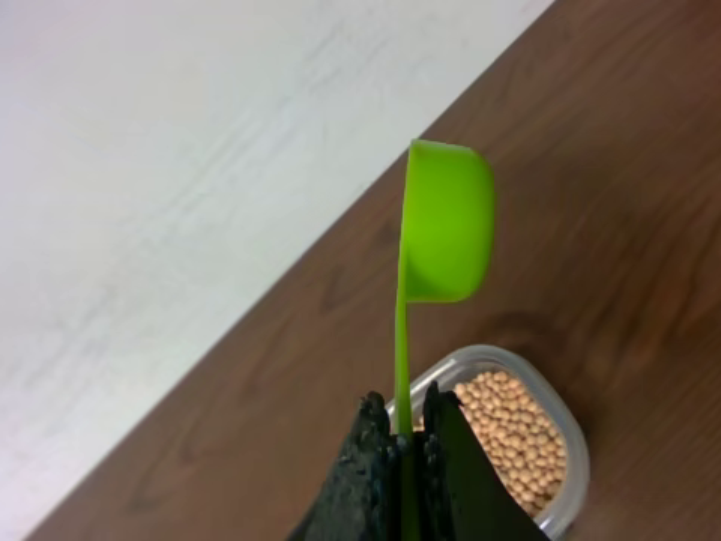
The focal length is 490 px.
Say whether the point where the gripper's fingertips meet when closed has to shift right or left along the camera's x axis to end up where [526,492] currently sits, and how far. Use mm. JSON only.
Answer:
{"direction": "right", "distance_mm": 88}

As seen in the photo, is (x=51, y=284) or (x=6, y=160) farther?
(x=51, y=284)

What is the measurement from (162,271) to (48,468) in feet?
1.07

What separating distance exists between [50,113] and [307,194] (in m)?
0.25

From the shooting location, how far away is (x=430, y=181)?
0.388ft

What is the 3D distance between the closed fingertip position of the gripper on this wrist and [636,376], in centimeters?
27.6

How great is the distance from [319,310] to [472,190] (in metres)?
0.43

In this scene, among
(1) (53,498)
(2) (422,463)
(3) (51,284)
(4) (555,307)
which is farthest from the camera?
(1) (53,498)

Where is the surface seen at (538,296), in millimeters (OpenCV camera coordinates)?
(141, 21, 377)

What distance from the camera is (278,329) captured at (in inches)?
22.25

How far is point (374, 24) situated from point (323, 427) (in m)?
0.40

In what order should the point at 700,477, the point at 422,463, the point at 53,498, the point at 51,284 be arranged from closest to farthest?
the point at 422,463 < the point at 700,477 < the point at 51,284 < the point at 53,498

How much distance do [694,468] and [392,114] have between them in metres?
0.43

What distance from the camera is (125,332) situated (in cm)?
57.4

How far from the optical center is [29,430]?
601mm

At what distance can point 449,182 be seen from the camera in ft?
0.39

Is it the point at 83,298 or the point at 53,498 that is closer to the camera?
the point at 83,298

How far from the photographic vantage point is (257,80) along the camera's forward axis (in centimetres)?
47.6

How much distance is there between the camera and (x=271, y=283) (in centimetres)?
61.1

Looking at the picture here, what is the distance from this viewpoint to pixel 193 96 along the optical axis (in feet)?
1.52

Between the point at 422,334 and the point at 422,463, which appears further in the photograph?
the point at 422,334

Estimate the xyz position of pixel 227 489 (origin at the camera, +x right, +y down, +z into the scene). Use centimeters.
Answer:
(-13.2, 22.0, 49.9)

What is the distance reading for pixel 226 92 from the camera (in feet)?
1.55

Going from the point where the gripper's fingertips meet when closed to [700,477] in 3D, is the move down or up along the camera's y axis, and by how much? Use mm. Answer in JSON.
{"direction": "down", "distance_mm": 83}

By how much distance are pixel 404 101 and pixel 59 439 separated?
23.05 inches

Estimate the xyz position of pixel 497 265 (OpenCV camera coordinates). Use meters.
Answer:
(0.120, -0.005, 0.416)

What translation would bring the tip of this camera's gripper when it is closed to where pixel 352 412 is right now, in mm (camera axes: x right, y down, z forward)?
(-13, 95, 350)
